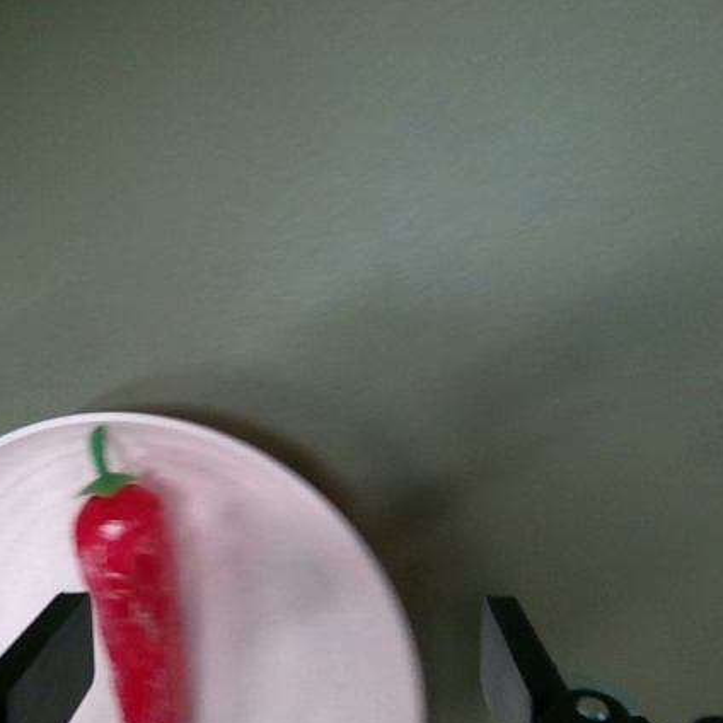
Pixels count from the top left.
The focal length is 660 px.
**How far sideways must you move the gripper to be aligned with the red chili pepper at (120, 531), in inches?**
2.3in left, approximately.

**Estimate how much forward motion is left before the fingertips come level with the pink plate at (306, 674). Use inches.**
Around 2.6in forward.

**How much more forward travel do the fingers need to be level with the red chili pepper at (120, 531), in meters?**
0.052m or so.

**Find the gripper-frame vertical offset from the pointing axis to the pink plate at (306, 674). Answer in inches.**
You'd move 2.3in down.

